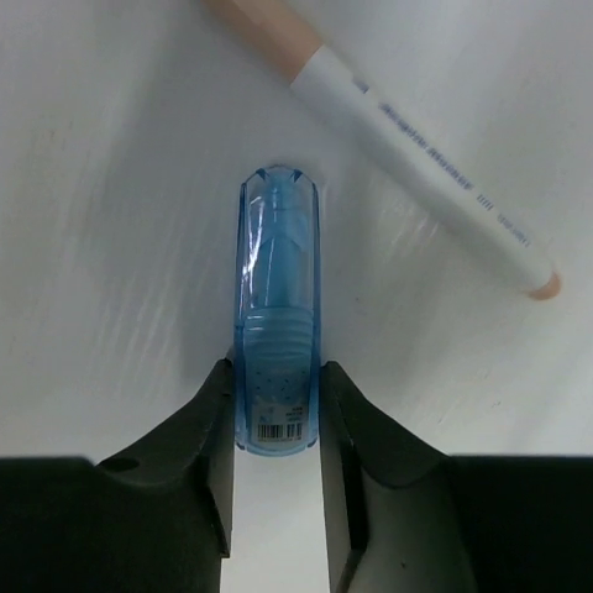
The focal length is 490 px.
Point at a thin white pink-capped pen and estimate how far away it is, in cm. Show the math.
Position in the image: (324, 83)
Edges: (372, 155), (406, 119)
Span in pixels = sqrt((406 - 372)^2 + (155 - 119)^2) = 50 px
Real span: about 1.2 cm
Depth = focal length * real span / span in pixels = 490 * 1.2 / 50 = 11.8 cm
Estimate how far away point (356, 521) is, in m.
0.07
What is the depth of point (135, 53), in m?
0.12
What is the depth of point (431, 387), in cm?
15.2
